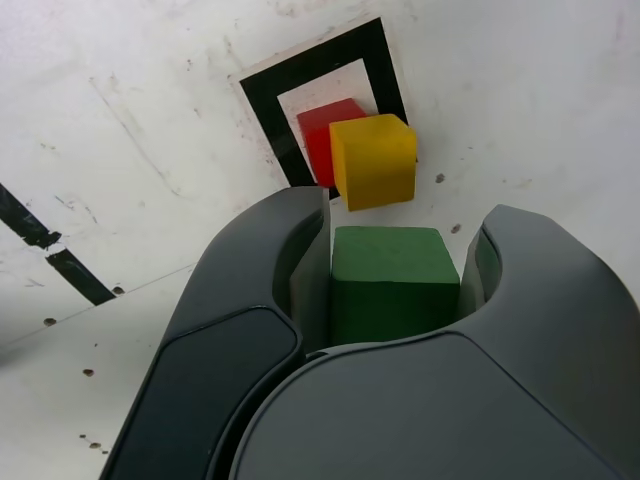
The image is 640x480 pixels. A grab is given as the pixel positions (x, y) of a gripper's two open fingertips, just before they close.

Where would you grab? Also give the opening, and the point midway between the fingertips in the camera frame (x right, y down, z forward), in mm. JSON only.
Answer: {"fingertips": [[297, 158], [429, 147]], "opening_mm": 84, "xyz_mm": [29, -53, 237]}

